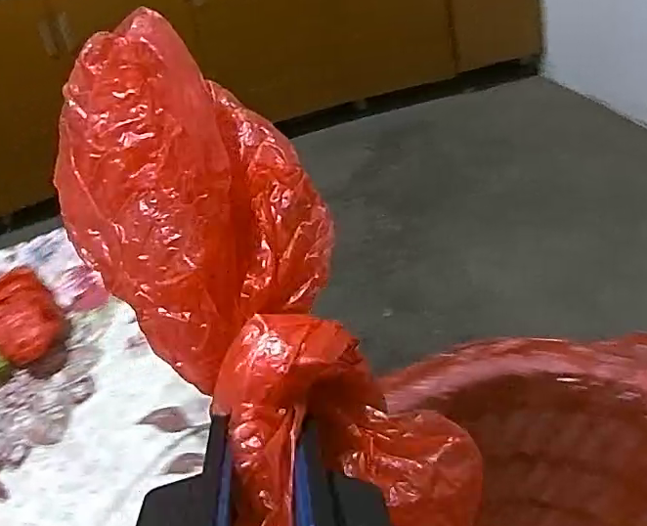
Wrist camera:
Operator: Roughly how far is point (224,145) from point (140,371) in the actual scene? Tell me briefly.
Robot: Going straight from point (224,145) to point (140,371) covers 291 mm.
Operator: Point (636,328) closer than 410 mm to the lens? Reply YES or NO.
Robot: NO
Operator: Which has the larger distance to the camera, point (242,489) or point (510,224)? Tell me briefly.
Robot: Of the two, point (242,489) and point (510,224), the farther is point (510,224).
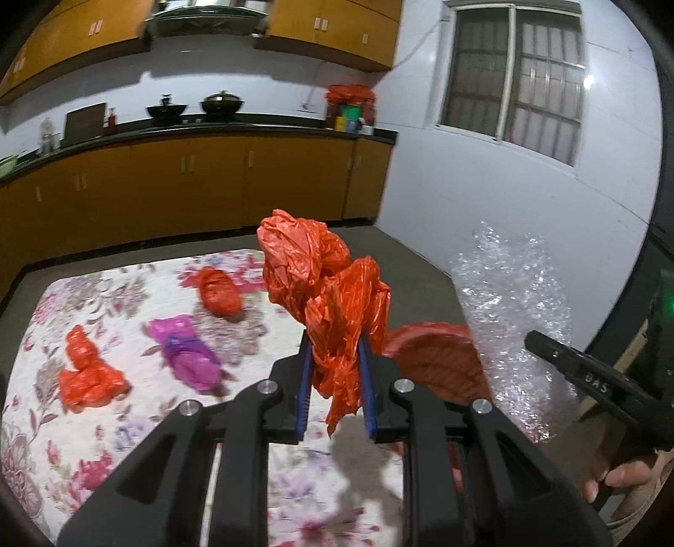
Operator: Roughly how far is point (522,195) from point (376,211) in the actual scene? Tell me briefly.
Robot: Going straight from point (522,195) to point (376,211) covers 1287 mm.
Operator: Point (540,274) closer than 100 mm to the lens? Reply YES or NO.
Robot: NO
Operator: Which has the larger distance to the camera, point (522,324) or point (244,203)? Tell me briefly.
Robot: Of the two, point (522,324) and point (244,203), the farther is point (244,203).
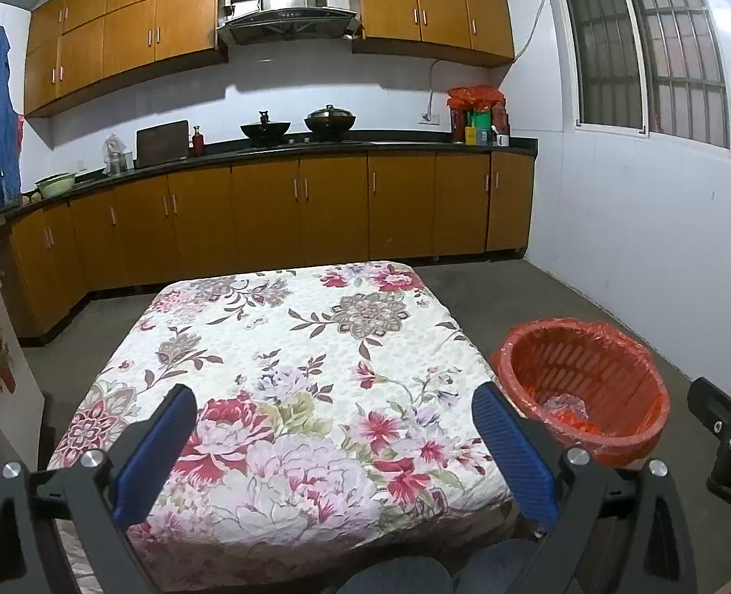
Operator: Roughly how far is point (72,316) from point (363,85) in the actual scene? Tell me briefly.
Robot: Going straight from point (72,316) to point (363,85) covers 2520 mm.
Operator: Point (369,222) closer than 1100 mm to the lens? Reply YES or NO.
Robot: NO
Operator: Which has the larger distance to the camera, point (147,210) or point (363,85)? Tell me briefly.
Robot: Of the two, point (147,210) and point (363,85), the farther is point (363,85).
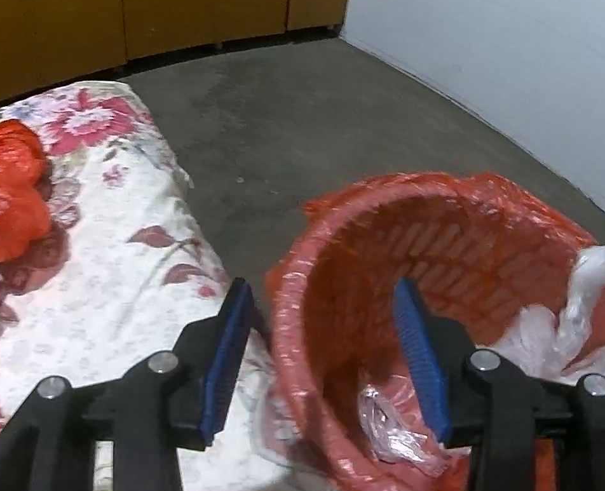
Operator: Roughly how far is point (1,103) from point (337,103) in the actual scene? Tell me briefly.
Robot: Going straight from point (1,103) to point (337,103) covers 1429 mm.
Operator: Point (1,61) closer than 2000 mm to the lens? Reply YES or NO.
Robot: YES
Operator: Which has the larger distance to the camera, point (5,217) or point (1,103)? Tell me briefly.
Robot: Of the two, point (5,217) and point (1,103), the farther is point (1,103).
